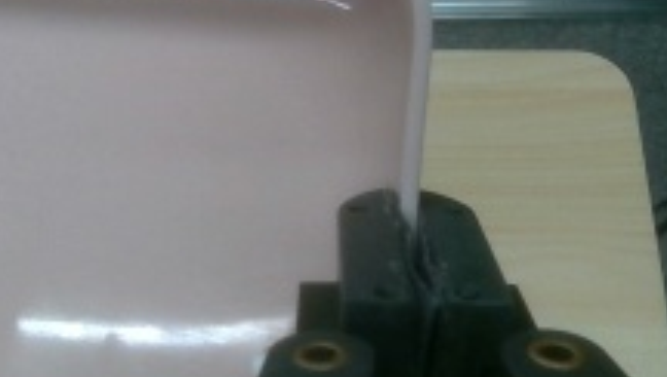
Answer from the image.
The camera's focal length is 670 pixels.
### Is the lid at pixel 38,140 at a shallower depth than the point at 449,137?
Yes.

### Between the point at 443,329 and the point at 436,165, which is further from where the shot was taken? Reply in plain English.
I'd go with the point at 436,165.

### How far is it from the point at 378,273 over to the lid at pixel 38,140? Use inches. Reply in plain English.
Estimated: 5.0 in.

